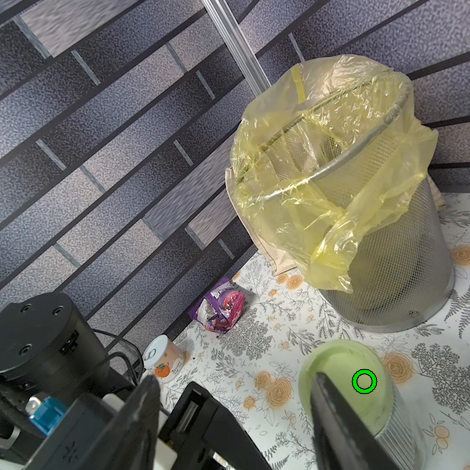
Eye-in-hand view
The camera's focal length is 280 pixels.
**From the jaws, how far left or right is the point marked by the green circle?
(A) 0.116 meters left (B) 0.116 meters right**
(B) 0.116 meters right

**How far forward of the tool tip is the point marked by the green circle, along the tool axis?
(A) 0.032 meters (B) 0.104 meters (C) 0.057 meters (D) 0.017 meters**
(B) 0.104 meters

